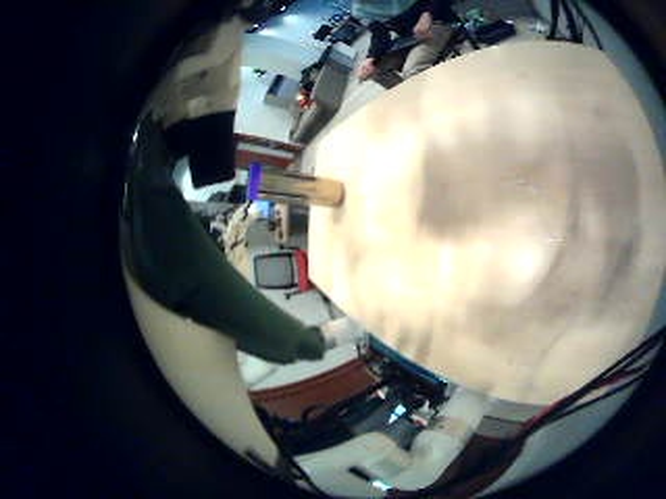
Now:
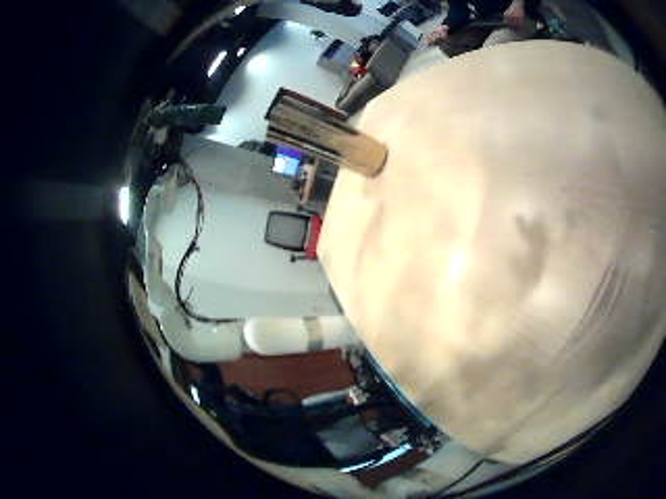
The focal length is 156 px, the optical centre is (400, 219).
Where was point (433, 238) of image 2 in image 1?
[383, 237]
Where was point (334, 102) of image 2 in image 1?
[287, 136]
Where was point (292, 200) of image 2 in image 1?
[272, 241]
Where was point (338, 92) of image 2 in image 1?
[289, 125]
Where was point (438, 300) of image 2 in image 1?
[395, 273]
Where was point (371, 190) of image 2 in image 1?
[339, 217]
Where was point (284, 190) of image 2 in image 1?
[262, 234]
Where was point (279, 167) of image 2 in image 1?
[252, 212]
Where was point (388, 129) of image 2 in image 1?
[340, 167]
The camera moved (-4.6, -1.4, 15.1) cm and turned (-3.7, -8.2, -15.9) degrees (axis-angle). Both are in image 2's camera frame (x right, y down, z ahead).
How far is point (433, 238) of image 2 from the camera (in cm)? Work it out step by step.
Match in image 1: (383, 237)
Lens distortion: small
Without the rotation = (383, 237) rotated by (3.7, 8.2, 15.9) degrees = (402, 225)
Disparity in x = 402 − 433 = -31 px
Pixels from centre = 402 − 400 = 2 px
Depth = (focal length × move right − pixels from centre × move ahead) / disparity = (156 × (-4.6) − 2 × 15.1) / (-31) = (-717.6 − 30.2) / (-31) = -747.8 / (-31) = 24.1 cm
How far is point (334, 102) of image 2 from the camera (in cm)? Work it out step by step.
Match in image 1: (287, 136)
Lens distortion: too large to triangulate
Depth by eye ≈ 307.1 cm
